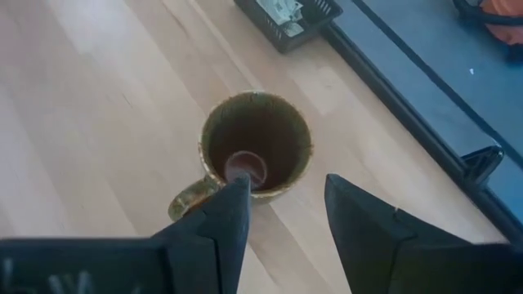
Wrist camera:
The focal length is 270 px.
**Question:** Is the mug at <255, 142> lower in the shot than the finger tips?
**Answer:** no

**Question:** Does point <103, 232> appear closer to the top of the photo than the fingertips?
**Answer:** no

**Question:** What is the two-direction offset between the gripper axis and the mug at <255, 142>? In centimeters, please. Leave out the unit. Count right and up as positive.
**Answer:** [-2, -5]

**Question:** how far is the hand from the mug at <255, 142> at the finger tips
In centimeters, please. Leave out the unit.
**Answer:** 20

